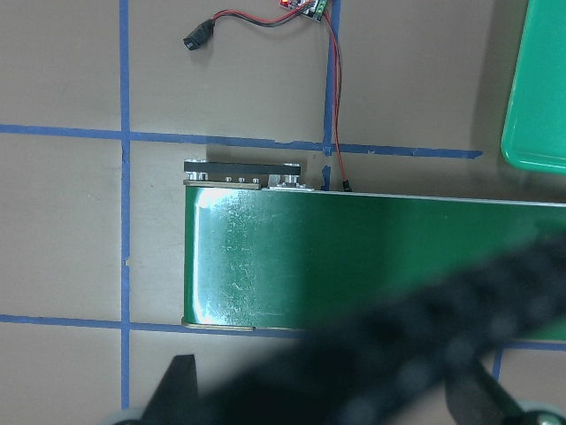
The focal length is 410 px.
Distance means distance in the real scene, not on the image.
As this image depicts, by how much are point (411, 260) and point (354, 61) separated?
0.23 m

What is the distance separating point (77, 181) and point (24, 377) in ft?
0.89

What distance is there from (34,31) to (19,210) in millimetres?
210

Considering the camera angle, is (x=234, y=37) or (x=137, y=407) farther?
(x=137, y=407)

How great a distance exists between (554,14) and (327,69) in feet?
0.87

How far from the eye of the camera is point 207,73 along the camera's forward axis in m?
0.47

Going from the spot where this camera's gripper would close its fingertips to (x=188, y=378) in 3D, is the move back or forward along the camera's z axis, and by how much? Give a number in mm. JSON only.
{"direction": "back", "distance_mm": 25}

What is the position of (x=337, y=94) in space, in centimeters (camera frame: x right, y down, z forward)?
(6.0, -13.9, 47.7)

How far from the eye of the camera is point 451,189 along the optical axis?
0.50 metres

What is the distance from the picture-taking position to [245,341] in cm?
52.4

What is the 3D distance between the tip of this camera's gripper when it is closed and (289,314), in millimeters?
285

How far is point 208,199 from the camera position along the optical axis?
42.4cm

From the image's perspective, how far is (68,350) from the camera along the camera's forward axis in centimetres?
52.6

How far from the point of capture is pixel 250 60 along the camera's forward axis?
47.2 centimetres

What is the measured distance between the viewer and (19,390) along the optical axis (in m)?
0.54

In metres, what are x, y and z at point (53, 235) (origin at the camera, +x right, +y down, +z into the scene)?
(-0.285, 0.027, 0.503)

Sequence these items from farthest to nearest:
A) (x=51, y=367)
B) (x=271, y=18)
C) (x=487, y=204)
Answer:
1. (x=51, y=367)
2. (x=271, y=18)
3. (x=487, y=204)

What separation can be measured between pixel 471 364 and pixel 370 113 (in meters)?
0.39

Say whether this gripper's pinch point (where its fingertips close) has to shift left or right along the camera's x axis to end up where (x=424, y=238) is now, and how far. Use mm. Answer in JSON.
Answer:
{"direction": "right", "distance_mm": 133}

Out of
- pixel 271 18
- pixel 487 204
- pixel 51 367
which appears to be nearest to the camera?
pixel 487 204

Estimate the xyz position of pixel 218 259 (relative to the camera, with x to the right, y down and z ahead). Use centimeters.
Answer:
(-7.0, 4.8, 43.3)

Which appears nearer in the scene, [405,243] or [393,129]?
[405,243]

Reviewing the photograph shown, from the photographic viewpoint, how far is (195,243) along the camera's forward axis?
1.412ft

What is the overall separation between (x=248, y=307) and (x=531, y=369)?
1.260ft

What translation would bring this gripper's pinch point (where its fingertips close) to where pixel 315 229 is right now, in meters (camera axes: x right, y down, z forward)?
(0.019, -0.041, 0.268)

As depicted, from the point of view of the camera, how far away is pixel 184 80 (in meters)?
0.47

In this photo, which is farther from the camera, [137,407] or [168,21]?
[137,407]
